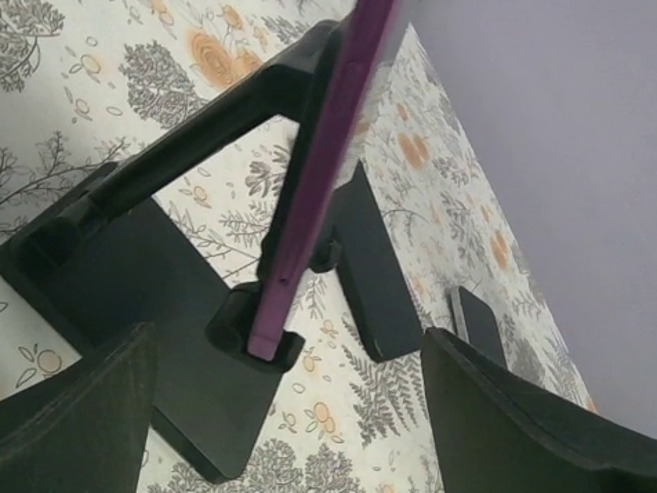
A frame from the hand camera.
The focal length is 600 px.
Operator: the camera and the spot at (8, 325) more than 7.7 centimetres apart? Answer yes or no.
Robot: yes
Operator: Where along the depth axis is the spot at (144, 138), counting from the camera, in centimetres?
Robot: 25.8 centimetres
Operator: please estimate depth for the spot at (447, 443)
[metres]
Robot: 0.124 metres
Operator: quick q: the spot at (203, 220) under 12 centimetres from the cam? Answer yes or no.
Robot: no
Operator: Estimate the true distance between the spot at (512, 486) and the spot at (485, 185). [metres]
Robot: 0.694 metres
